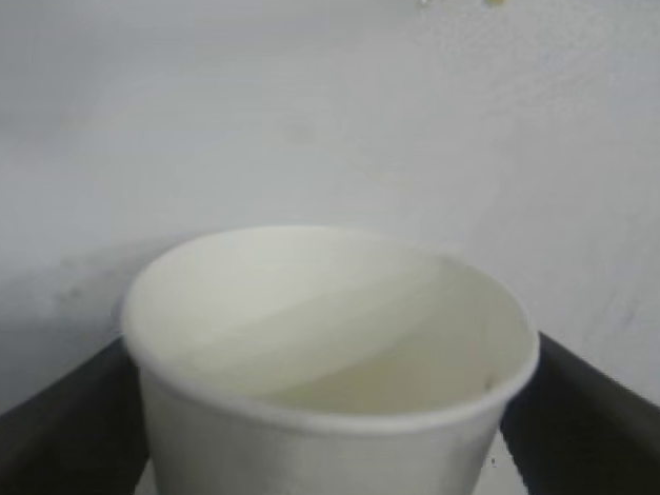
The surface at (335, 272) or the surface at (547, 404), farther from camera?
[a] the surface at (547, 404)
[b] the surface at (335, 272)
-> b
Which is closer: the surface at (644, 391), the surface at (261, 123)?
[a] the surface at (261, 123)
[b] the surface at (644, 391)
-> a
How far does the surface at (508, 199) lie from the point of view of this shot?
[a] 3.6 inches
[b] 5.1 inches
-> b
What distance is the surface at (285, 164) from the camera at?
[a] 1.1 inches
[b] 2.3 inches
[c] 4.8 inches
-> c
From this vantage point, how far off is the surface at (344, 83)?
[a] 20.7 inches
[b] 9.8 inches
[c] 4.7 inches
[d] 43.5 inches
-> c
